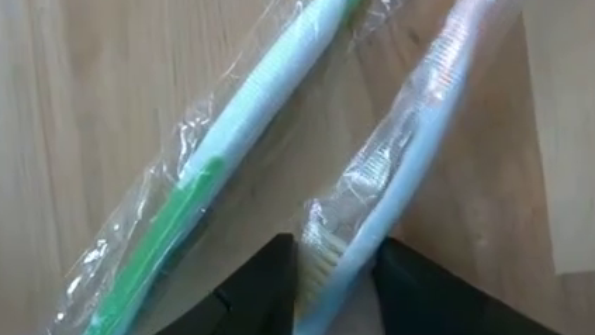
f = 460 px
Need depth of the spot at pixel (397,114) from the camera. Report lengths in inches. 3.9
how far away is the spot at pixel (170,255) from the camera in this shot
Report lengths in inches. 4.0
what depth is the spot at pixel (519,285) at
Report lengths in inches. 3.9
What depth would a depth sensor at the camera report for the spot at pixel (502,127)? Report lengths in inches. 4.0
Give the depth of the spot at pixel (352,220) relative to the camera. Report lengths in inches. 3.8
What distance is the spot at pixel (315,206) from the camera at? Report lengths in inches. 3.9
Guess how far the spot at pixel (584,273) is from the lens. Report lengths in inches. 3.9
